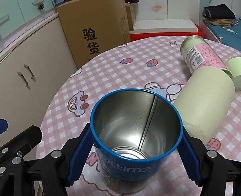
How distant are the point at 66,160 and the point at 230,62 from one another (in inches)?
11.98

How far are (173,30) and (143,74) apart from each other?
46.44 inches

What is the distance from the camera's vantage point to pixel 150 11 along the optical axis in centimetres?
141.8

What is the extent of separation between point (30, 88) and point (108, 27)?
663 millimetres

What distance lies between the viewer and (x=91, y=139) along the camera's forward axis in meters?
0.105

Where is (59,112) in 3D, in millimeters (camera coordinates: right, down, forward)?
(-130, 32, 290)

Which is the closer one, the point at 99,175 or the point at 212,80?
the point at 212,80

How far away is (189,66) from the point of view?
257mm

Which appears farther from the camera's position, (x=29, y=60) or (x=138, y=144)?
(x=29, y=60)

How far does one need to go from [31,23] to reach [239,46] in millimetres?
1605

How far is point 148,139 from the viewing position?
0.457 feet

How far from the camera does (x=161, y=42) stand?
0.414 m

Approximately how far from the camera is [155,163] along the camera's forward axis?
0.086 metres

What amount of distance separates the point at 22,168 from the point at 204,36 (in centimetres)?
167.8

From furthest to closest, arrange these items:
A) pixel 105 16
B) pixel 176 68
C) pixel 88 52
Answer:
pixel 88 52 > pixel 105 16 > pixel 176 68

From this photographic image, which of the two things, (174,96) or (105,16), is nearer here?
(174,96)

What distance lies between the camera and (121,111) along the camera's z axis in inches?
5.50

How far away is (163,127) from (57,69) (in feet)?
3.518

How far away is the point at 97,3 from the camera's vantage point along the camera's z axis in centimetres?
80.9

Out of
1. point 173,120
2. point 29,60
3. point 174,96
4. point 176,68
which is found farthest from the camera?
point 29,60

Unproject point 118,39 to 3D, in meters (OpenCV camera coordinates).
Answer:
(-0.022, -0.428, 1.003)

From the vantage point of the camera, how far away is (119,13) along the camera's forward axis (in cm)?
93.4

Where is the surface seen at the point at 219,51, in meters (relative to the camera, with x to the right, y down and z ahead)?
(0.283, -0.130, 0.331)
